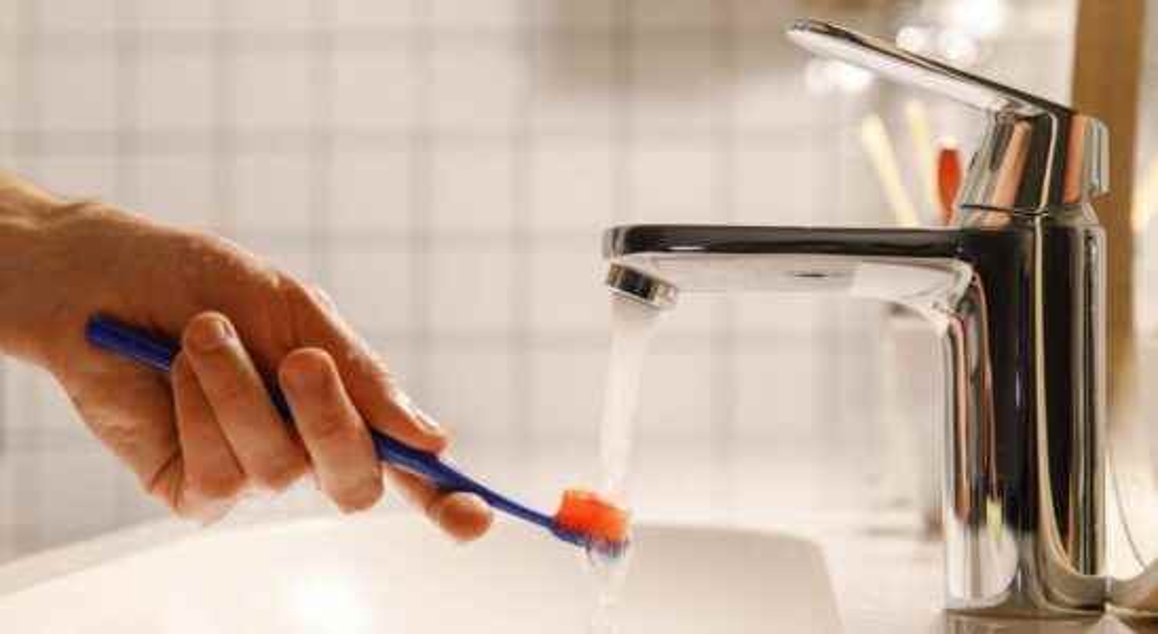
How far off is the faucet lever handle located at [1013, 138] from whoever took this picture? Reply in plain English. The camera sees the faucet lever handle located at [1013, 138] at a depth of 0.589 m.
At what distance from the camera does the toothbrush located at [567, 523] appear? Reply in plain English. The toothbrush located at [567, 523] has a depth from the camera of 0.620 m.
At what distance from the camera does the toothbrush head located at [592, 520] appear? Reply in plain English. The camera sees the toothbrush head located at [592, 520] at a depth of 0.621 m.
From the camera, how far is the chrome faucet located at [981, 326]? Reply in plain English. In camera coordinates, the chrome faucet located at [981, 326] has a depth of 0.601 m.
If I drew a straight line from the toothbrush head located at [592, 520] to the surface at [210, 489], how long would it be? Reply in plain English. The vector from the toothbrush head located at [592, 520] to the surface at [210, 489] has a length of 0.131 m.
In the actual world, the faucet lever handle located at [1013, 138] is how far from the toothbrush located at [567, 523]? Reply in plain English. The estimated distance from the toothbrush located at [567, 523] to the faucet lever handle located at [1013, 138] is 0.179 m.
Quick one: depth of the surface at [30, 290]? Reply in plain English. The range from the camera to the surface at [30, 290] is 0.649 m.
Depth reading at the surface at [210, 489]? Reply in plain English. The surface at [210, 489] appears at a camera distance of 0.657 m.
